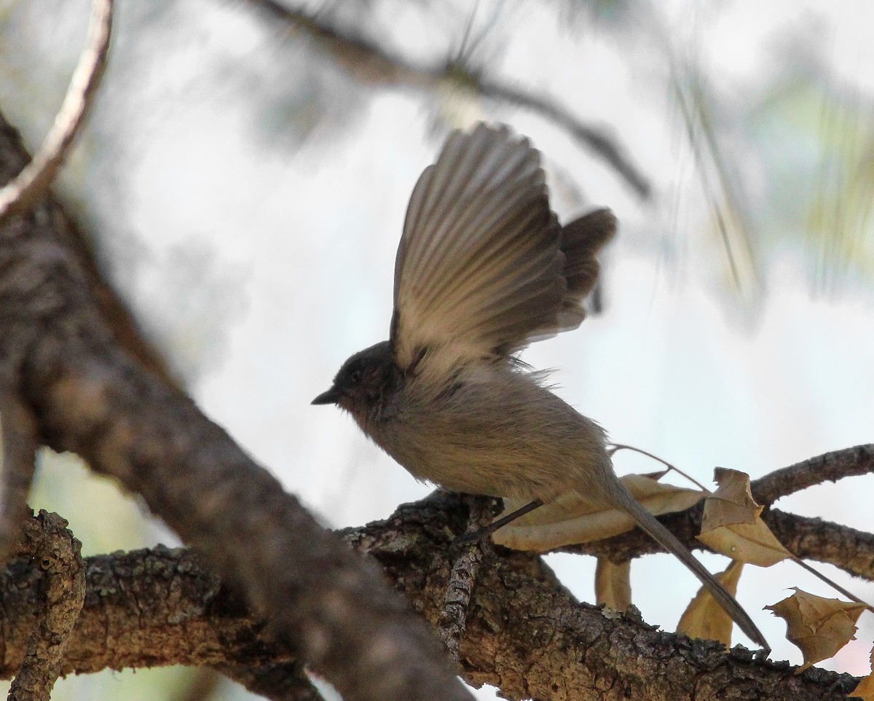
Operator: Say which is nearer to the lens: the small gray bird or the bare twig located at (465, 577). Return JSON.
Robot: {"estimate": "bare twig"}
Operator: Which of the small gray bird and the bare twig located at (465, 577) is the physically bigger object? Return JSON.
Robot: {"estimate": "small gray bird"}
